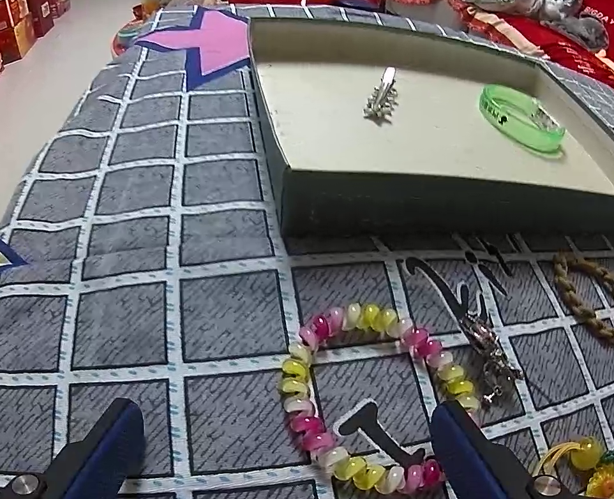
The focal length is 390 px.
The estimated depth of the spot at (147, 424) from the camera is 11.0 centimetres.
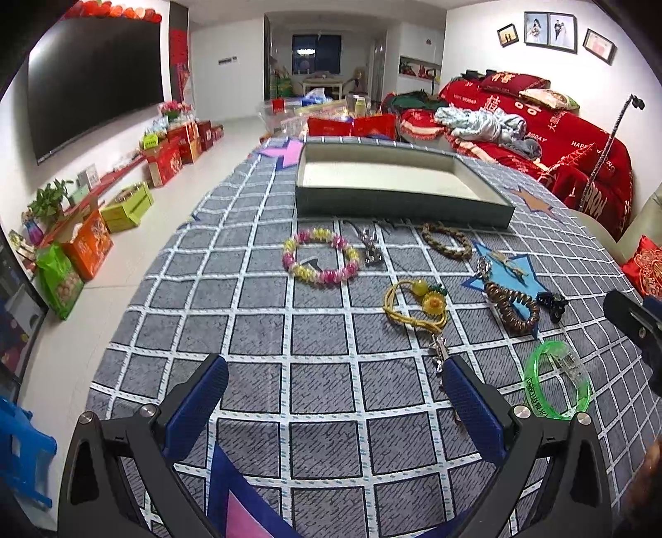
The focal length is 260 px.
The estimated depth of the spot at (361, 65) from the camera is 417.0 centimetres.
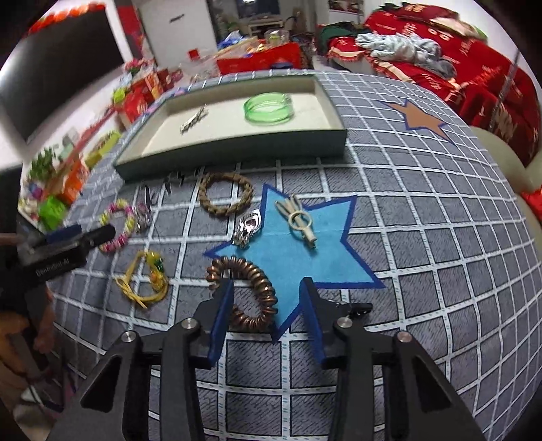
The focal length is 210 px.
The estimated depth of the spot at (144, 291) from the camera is 15.4 centimetres.
